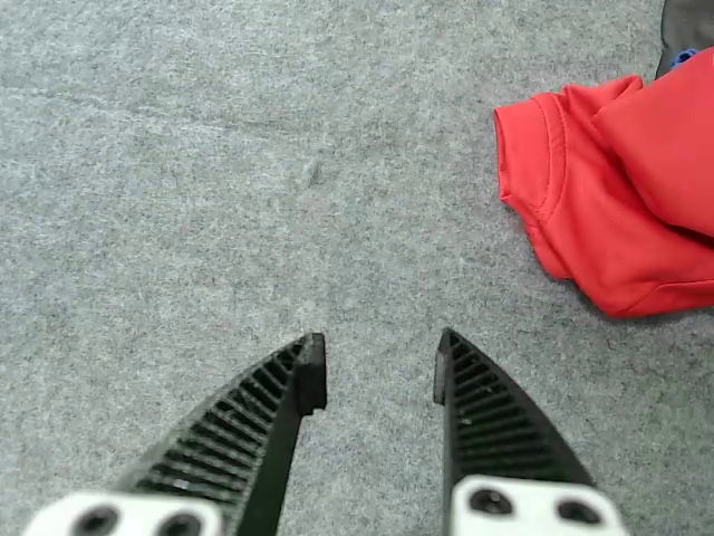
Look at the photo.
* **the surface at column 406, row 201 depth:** 28.0 cm
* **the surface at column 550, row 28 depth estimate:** 29.0 cm
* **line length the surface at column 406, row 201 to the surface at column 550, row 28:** 13.0 cm
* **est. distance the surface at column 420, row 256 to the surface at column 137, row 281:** 15.8 cm
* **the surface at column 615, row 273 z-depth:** 24.6 cm
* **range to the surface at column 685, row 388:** 25.3 cm
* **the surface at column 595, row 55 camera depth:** 28.5 cm
